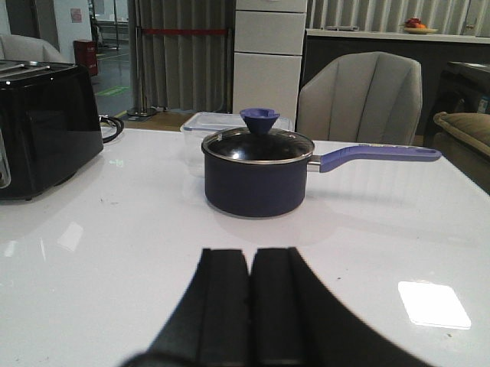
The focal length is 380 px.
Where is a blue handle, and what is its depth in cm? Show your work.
Pixel: (375, 153)
Opposite edges: (320, 161), (434, 149)
Apparent size = sqrt((434 - 320)^2 + (161 - 149)^2) = 115 px
True size: about 16.5 cm
Depth = focal length * true size / apparent size = 380 * 16.5 / 115 = 54.5 cm
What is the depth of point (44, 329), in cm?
34.2
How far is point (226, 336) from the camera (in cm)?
7.8
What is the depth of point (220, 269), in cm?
10.3
